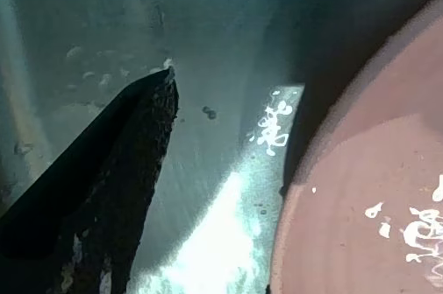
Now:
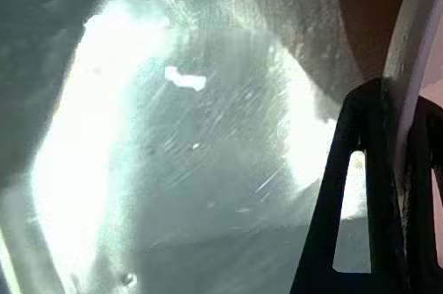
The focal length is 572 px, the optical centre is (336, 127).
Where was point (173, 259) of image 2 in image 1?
out of view
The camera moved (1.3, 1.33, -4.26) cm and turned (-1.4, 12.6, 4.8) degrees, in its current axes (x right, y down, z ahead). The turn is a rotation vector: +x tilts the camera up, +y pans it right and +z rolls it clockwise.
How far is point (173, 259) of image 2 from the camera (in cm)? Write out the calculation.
In image 1: out of view, so can't triangulate
Estimated depth: about 22.2 cm
